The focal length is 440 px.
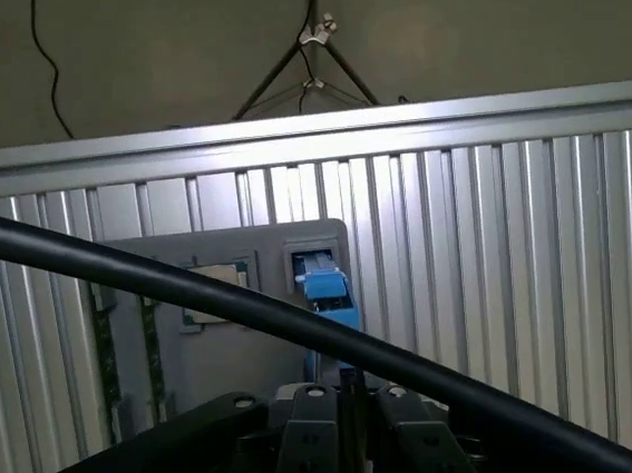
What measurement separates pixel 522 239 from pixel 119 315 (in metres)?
0.323

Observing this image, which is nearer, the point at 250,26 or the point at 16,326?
the point at 16,326

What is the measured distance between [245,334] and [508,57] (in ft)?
3.930

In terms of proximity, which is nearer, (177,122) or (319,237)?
(319,237)

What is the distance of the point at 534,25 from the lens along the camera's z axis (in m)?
1.218

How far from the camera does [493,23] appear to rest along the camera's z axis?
47.85 inches

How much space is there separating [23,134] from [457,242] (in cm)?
125.7

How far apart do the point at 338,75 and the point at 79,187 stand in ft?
2.842

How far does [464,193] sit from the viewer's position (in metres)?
0.349

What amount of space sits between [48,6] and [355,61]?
33.02 inches

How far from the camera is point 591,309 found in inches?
13.92

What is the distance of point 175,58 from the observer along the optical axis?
1184mm

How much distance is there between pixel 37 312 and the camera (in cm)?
34.7

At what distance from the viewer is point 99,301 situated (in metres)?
0.315

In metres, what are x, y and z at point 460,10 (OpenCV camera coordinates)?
(0.399, -0.622, 1.213)

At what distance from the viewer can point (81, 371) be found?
350mm

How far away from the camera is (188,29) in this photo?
3.885 ft

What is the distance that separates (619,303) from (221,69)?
1095mm

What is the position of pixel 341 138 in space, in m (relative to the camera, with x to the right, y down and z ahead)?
(0.020, -0.077, 0.346)

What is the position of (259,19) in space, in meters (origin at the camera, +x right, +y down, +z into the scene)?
(-0.153, -0.584, 1.187)

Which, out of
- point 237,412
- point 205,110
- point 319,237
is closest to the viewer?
point 237,412

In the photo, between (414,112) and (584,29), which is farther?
(584,29)

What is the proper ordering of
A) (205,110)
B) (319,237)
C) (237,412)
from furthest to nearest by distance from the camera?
(205,110), (319,237), (237,412)
